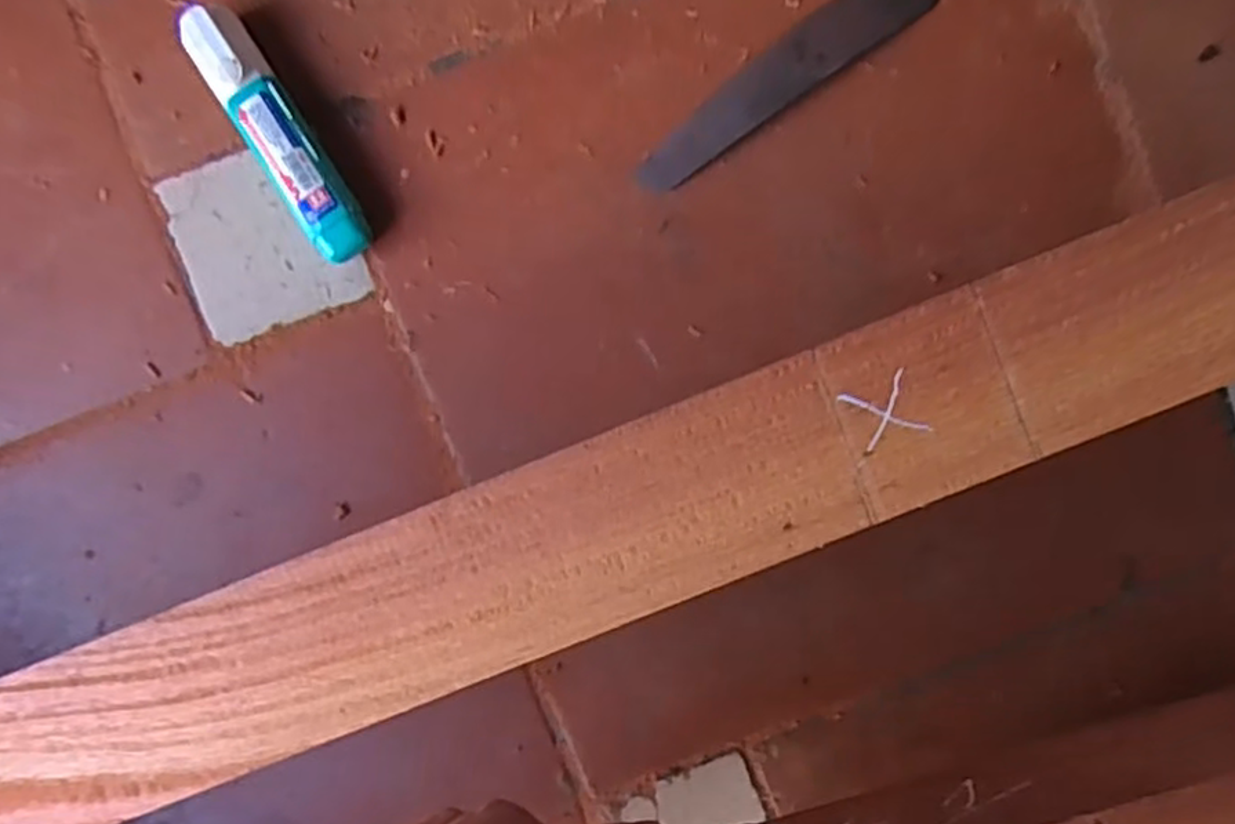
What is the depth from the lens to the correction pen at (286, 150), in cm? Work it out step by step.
Opposite edges: (192, 4), (356, 257)
Actual span across the view ≈ 11.9 cm
Apparent span = √((356 - 192)² + (257 - 4)²) = 302 px
Focal length ≈ 860 px
Depth = focal length · actual span / apparent span = 860 · 11.9 / 302 = 33.9 cm
